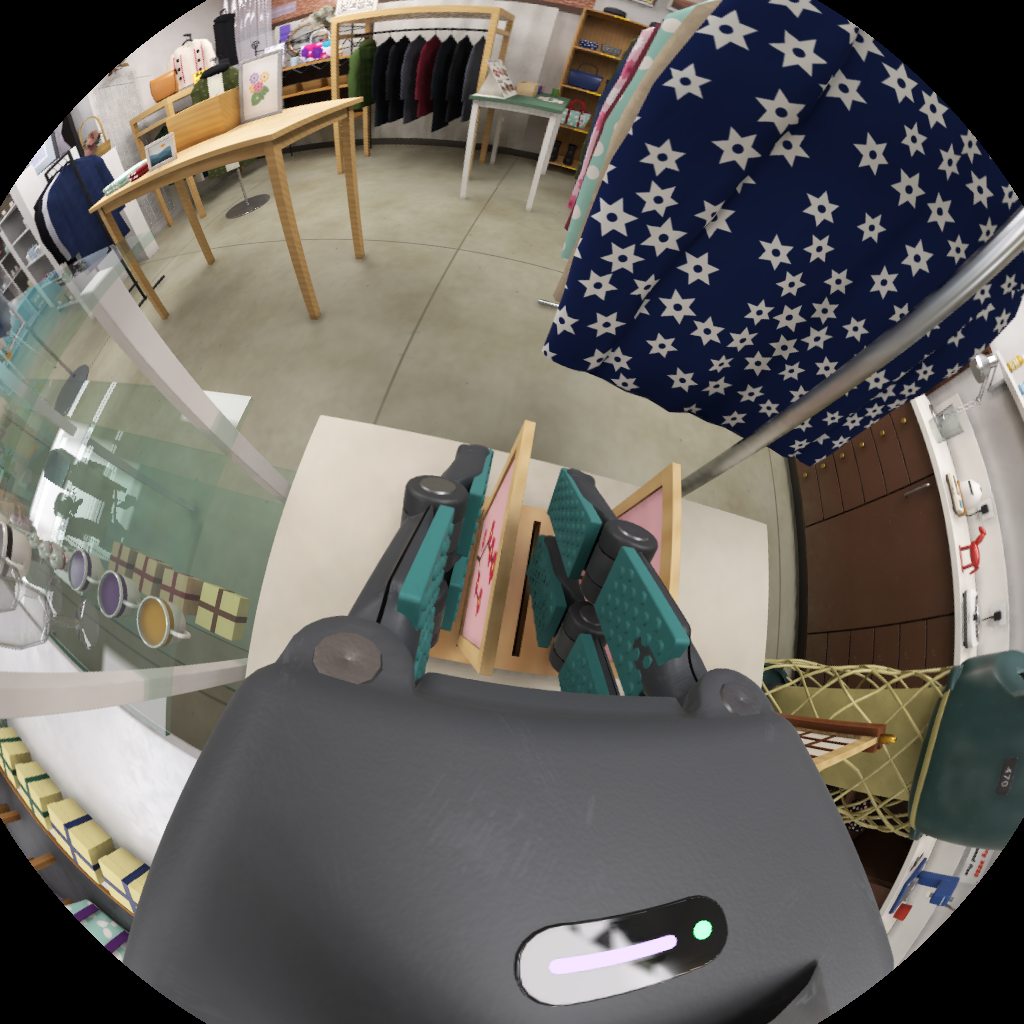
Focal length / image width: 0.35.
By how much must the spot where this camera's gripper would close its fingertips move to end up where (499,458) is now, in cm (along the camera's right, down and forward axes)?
(-1.4, -6.7, 26.0)

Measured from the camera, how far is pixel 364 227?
1.544 meters

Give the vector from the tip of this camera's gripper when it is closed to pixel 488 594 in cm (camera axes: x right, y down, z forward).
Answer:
(-1.3, 3.4, 5.7)

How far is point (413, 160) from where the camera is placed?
197.1cm

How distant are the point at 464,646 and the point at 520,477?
130mm

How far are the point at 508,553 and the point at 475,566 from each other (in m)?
0.161

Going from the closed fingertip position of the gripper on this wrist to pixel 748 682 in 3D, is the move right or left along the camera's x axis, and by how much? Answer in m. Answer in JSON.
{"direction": "right", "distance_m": 0.040}

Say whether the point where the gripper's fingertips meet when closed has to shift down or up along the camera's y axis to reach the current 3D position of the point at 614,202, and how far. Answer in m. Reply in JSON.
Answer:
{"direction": "up", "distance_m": 0.264}

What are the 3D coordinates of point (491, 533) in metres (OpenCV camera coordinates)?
(-0.014, 0.014, 0.242)

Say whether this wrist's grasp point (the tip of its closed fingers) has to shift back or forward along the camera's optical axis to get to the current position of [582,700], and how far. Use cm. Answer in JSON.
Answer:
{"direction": "back", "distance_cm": 8.5}

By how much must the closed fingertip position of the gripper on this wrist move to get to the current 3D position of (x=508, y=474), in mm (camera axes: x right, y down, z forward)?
(-2, -32, 92)

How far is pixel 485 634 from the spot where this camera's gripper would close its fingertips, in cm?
5.1

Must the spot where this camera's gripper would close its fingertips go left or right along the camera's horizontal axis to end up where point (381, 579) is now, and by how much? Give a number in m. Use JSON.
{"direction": "left", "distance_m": 0.022}

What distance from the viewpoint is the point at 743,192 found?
0.164 meters

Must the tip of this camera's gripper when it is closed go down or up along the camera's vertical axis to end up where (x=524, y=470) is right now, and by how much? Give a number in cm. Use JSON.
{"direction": "up", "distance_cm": 2.9}

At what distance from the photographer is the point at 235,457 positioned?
332mm

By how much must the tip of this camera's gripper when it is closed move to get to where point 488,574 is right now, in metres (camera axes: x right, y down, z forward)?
(-0.014, 0.027, 0.077)

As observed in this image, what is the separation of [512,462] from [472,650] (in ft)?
0.362

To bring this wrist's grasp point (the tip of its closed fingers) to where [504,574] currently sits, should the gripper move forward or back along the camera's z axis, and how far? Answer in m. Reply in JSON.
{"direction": "forward", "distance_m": 0.030}

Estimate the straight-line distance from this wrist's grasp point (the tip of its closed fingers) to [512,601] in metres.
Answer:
0.203
